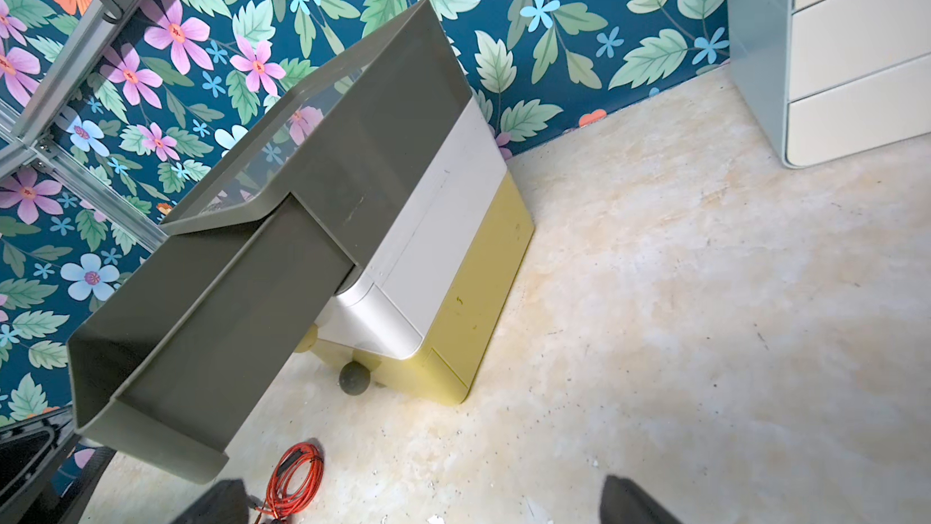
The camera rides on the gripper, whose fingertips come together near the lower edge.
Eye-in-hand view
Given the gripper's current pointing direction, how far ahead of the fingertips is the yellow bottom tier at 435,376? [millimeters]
163 millimeters.
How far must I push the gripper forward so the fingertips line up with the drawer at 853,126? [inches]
8.0 inches.
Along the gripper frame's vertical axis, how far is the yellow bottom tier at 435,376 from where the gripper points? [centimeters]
9.6 centimeters down.
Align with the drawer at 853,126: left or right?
Right.
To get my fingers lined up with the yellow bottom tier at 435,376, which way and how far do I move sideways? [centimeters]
1.5 centimeters right.
